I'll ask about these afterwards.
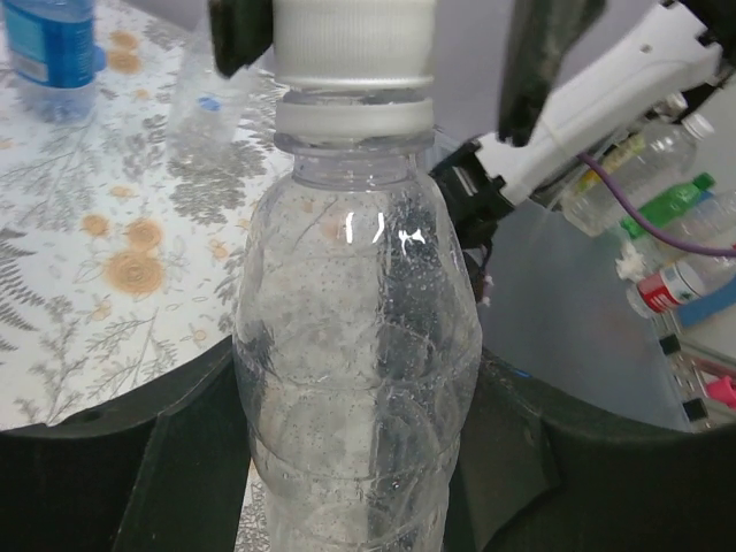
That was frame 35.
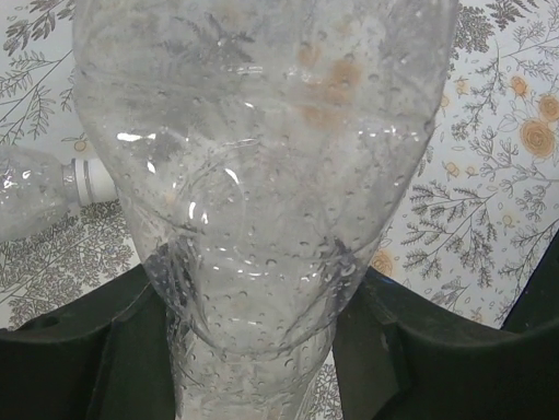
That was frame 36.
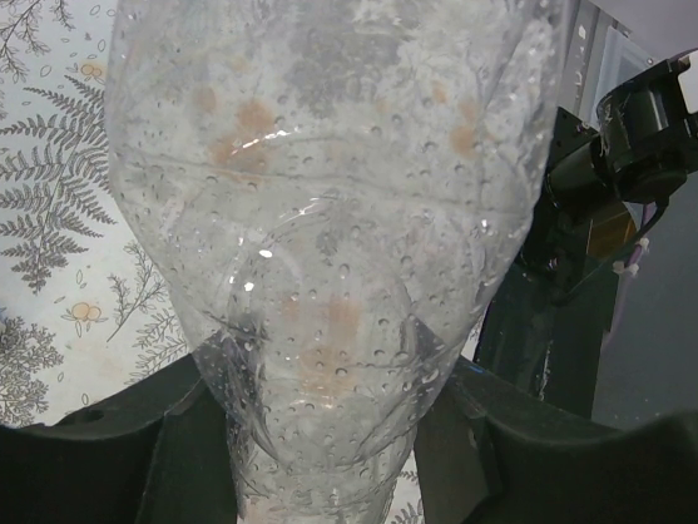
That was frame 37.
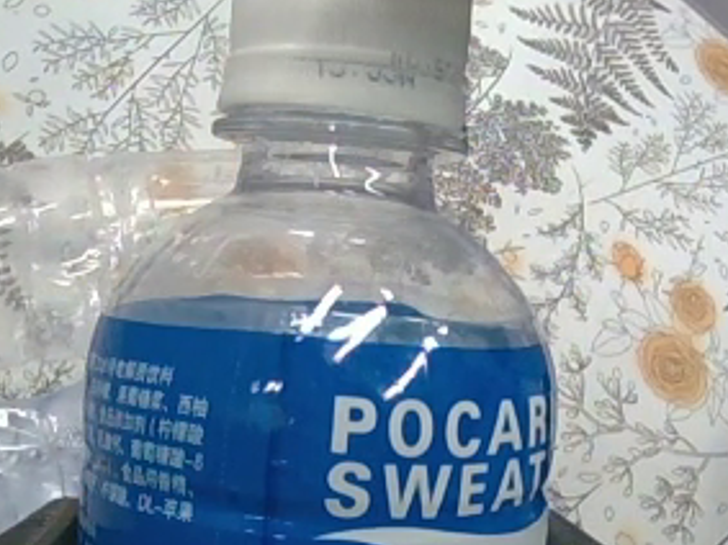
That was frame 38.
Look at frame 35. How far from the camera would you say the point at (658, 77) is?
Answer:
Measured from the camera, the point at (658, 77) is 0.356m away.
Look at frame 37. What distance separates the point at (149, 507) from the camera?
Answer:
The point at (149, 507) lies at roughly 0.063m from the camera.
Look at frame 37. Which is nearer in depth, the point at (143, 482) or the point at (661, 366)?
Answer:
The point at (143, 482) and the point at (661, 366) differ in depth, and the closer of them is the point at (143, 482).
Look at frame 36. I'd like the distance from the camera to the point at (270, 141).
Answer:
The distance between the lens and the point at (270, 141) is 0.065m.
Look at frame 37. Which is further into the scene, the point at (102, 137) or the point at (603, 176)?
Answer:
When the point at (102, 137) and the point at (603, 176) are compared by camera distance, the farther is the point at (603, 176).
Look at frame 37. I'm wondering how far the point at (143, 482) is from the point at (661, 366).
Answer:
A straight line from the point at (661, 366) to the point at (143, 482) would be 0.528m long.
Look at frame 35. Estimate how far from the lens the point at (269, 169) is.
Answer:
In camera coordinates, the point at (269, 169) has a depth of 0.518m.
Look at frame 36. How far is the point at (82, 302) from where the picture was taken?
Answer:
Along the camera's viewing axis, the point at (82, 302) is 0.088m out.
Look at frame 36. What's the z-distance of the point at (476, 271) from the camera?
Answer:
The estimated depth of the point at (476, 271) from the camera is 0.373m.
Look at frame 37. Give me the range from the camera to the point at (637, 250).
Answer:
The estimated depth of the point at (637, 250) from the camera is 0.508m.
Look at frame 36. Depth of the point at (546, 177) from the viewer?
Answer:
From the lens, the point at (546, 177) is about 0.415m away.
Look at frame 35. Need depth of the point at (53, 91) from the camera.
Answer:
Looking through the camera, the point at (53, 91) is about 0.390m away.
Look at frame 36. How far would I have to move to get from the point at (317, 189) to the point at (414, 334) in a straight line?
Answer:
The distance separating the point at (317, 189) and the point at (414, 334) is roughly 0.027m.
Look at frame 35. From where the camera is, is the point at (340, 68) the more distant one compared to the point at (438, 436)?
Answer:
Nope.
